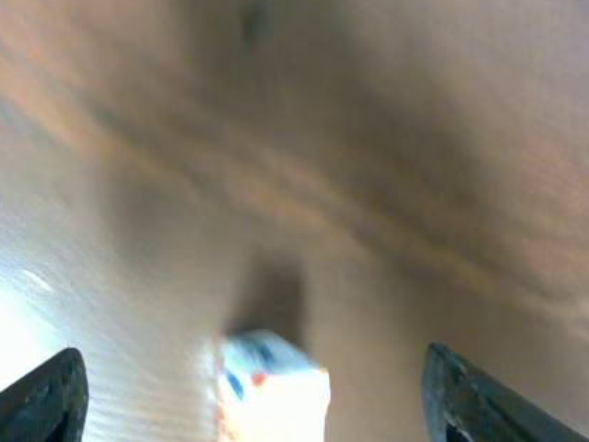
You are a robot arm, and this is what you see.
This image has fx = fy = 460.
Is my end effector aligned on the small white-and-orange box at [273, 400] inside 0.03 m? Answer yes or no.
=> no
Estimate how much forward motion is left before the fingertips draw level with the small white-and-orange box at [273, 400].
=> 4.6 cm
